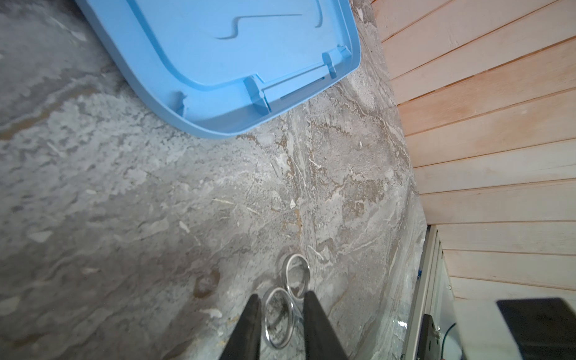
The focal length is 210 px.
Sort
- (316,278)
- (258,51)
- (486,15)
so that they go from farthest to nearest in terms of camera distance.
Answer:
1. (486,15)
2. (316,278)
3. (258,51)

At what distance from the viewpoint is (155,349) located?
0.08 metres

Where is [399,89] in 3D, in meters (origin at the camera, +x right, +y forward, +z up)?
(0.228, 0.441, 0.173)

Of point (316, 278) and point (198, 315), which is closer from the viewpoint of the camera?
point (198, 315)

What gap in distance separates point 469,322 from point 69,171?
0.19 metres

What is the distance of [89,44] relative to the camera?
0.265ft

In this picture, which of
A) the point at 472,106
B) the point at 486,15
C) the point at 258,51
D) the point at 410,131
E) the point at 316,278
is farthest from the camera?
the point at 410,131

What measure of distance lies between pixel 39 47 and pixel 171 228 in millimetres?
75

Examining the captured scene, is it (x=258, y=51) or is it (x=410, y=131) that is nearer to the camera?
(x=258, y=51)

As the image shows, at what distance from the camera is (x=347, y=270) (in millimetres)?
196

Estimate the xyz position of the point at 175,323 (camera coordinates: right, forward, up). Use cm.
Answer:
(-5.0, 8.9, -5.9)

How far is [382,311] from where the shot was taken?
9.44 inches

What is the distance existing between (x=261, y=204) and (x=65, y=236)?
3.41 inches

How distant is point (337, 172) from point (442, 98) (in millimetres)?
348

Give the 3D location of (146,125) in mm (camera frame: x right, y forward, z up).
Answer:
(-63, 91, 22)

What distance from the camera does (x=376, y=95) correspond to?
12.49 inches

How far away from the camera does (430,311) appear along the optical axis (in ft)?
1.24

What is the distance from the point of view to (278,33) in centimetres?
15.6

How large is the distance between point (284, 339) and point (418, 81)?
473 millimetres

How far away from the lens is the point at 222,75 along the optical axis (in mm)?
117

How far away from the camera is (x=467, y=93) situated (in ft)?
1.27

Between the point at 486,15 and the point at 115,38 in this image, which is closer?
the point at 115,38

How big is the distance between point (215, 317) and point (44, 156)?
3.61 inches
